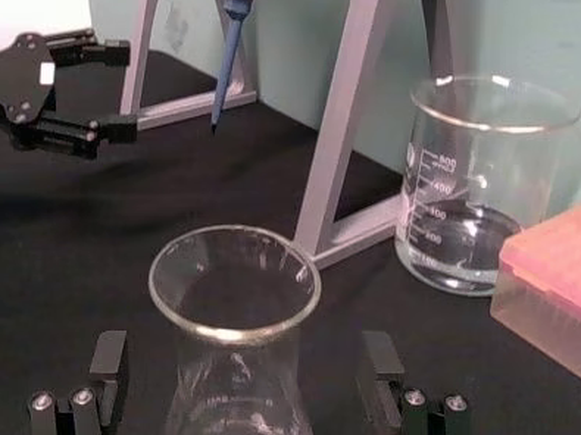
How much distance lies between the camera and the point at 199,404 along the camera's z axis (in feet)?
0.534

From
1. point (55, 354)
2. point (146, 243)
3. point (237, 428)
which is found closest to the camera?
point (237, 428)

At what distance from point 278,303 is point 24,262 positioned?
0.908 ft

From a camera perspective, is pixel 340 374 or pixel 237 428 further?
pixel 340 374

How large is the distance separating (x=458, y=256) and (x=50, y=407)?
289 mm

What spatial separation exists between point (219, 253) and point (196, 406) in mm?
43

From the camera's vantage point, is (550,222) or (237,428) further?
(550,222)

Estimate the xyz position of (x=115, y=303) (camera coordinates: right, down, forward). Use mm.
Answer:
(-110, 54, 357)

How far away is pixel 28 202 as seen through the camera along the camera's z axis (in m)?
0.452

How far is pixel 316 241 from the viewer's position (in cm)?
39.0

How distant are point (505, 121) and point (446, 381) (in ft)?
0.547

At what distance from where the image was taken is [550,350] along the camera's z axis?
34.5 centimetres

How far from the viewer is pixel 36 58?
35.0 cm

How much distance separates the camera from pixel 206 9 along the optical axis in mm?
707

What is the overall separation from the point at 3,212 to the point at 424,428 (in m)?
0.396

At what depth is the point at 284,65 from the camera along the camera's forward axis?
2.013ft

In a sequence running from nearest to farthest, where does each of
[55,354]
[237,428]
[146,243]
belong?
[237,428] → [55,354] → [146,243]

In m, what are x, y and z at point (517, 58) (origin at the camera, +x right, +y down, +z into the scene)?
(0.154, -0.110, 0.408)

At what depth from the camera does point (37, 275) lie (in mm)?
376

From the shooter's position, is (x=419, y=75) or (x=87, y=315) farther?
(x=419, y=75)

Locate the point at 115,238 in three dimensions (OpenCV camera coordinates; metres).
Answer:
(-0.128, 0.016, 0.415)

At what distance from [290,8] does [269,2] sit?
34mm

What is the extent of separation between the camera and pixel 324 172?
376 millimetres
